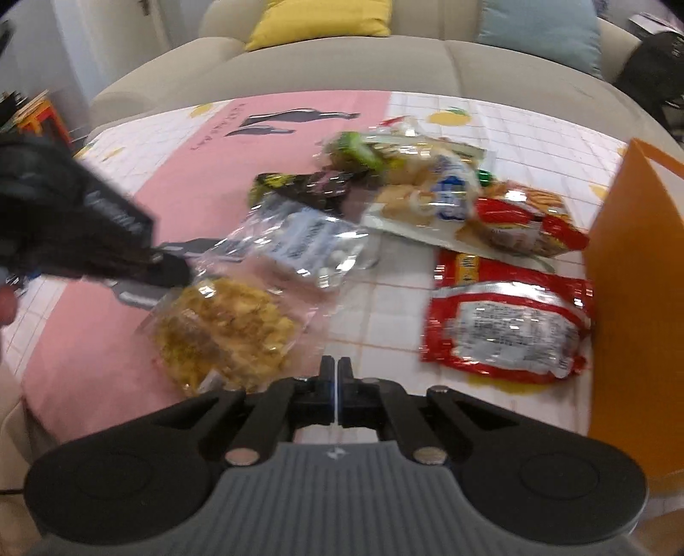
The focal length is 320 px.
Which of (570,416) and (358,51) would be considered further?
(358,51)

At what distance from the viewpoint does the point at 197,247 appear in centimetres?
24.9

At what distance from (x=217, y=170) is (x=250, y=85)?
1.127 ft

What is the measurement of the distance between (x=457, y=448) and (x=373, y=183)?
0.716 feet

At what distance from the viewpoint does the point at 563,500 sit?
0.036 metres

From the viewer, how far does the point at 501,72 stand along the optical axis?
51.1 centimetres

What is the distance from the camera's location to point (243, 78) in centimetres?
56.9

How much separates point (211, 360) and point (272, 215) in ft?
0.394

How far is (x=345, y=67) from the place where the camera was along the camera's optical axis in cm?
53.0

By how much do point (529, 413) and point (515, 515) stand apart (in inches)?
5.62

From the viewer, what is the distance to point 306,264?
20.3 centimetres

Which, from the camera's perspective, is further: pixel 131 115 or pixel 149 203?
pixel 131 115

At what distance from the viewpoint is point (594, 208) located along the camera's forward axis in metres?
0.246

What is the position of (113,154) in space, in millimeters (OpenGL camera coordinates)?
(-402, 241, -430)

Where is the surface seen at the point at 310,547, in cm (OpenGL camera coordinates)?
(-0.4, -3.6, -3.4)

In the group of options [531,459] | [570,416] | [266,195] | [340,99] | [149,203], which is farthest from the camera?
[340,99]

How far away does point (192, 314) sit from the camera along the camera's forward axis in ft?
0.553

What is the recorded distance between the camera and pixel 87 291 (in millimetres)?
232

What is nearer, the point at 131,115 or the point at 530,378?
the point at 530,378

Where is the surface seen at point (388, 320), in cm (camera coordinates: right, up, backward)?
(3.1, -1.9, -19.5)

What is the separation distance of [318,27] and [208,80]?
0.365m

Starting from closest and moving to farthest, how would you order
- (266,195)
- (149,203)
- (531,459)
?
(531,459), (266,195), (149,203)

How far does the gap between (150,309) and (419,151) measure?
9.06 inches
